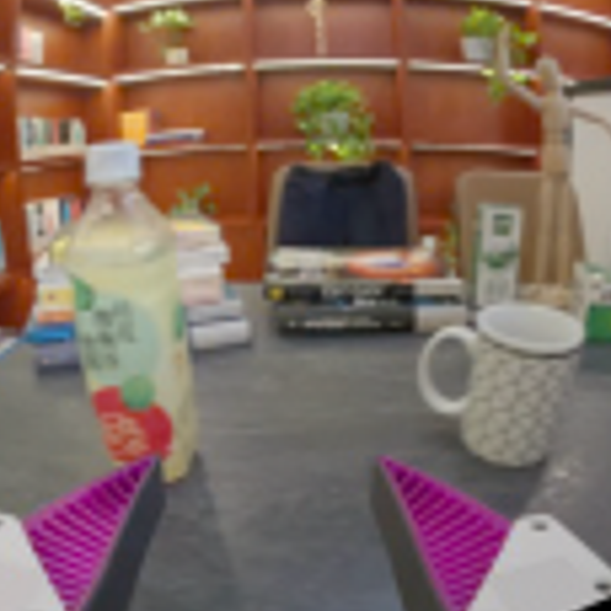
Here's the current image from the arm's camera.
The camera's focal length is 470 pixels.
more remote of the mug near x=506, y=383 and point x=426, y=24: point x=426, y=24
distance the bottle near x=131, y=324 to the table near x=281, y=485: 0.140 metres
the bottle near x=131, y=324 distance from viewpoint: 0.240 metres
the table near x=281, y=485 camera distance: 0.287 metres
farther item, point x=367, y=479 vs point x=276, y=29: point x=276, y=29
foreground pick, point x=34, y=168 vs point x=227, y=324: point x=227, y=324
nearest pick (point x=533, y=66, point x=490, y=200): point x=490, y=200
